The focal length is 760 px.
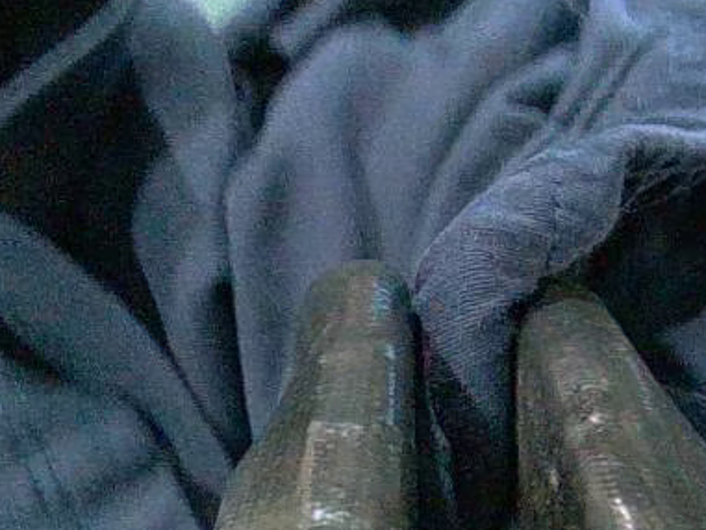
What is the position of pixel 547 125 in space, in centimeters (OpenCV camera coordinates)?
(3.1, -2.2, 11.8)

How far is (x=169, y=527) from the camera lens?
0.105 metres

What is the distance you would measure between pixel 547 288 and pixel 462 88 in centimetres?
5.7

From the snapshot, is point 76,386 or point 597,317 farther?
point 76,386

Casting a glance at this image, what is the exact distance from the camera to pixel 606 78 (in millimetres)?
117

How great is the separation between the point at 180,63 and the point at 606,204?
0.076 metres

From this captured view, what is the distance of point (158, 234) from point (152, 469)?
3.5 cm

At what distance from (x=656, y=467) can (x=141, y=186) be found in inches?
3.65

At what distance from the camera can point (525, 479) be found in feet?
0.230

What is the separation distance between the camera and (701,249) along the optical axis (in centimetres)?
9.8

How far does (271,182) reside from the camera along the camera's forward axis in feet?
0.374

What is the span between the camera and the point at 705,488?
5.5 centimetres

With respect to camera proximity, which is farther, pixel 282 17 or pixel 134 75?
pixel 282 17

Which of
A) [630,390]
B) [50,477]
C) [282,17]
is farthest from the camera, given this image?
[282,17]

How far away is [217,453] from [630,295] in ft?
0.203

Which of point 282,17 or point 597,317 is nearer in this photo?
point 597,317

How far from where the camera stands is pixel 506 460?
75mm

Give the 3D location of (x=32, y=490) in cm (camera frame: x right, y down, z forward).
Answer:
(-4.3, 3.1, 10.5)

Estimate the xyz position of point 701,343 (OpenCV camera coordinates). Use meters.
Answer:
(0.047, 0.011, 0.098)

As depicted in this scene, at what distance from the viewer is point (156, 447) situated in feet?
0.360

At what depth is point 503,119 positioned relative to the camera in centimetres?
12.0

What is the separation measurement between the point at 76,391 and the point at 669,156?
0.281ft

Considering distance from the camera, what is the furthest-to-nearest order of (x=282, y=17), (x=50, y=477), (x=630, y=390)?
(x=282, y=17), (x=50, y=477), (x=630, y=390)
